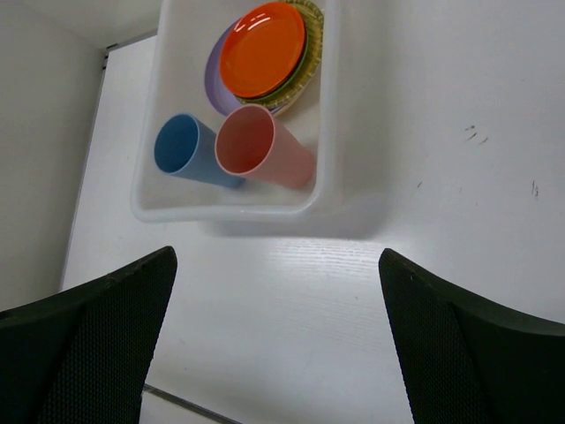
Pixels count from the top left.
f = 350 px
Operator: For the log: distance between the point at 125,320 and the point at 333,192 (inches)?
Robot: 10.7in
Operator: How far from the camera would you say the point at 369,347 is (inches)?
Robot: 16.5in
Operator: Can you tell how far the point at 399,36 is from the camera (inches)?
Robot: 18.6in
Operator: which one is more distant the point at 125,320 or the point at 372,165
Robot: the point at 372,165
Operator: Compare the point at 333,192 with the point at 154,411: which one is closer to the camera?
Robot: the point at 333,192
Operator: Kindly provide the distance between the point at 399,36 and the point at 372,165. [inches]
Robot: 7.3in
